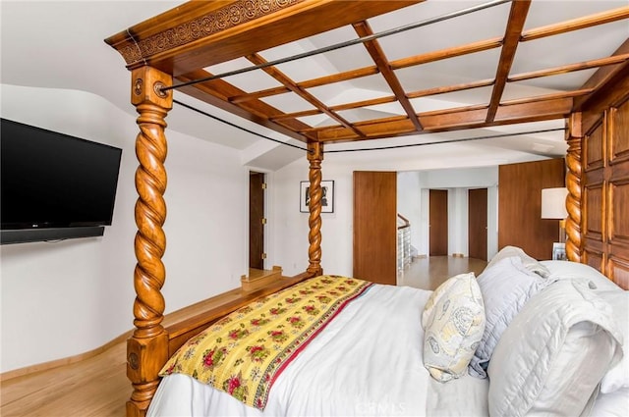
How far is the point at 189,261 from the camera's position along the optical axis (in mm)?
3875

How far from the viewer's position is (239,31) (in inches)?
41.8

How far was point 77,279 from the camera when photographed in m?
2.68

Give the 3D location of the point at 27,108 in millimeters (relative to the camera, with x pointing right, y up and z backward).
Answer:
(-2405, 839, -2465)

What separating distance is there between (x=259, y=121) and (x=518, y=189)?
12.0ft

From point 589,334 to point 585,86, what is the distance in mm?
2162

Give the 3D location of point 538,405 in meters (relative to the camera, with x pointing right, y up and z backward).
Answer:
(0.65, -0.58, -0.86)

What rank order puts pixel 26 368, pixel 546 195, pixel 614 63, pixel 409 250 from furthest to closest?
pixel 409 250 > pixel 546 195 > pixel 26 368 > pixel 614 63

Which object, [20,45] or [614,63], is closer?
[614,63]

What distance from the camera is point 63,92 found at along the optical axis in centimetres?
261

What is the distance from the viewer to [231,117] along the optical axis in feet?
12.2

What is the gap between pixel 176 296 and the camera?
367 centimetres

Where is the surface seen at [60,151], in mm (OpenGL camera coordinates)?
(-1879, 422, -2180)

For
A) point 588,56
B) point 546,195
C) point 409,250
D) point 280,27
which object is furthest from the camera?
point 409,250

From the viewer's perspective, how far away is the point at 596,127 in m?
1.75

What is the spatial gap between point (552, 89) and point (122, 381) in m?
4.27

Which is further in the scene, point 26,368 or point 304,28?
point 26,368

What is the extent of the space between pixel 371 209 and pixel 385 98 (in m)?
3.22

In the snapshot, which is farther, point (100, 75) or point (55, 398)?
point (100, 75)

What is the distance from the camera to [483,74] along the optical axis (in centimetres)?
250

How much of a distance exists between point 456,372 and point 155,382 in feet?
4.21

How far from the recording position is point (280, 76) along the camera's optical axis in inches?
58.3

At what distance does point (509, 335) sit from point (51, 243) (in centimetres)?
331
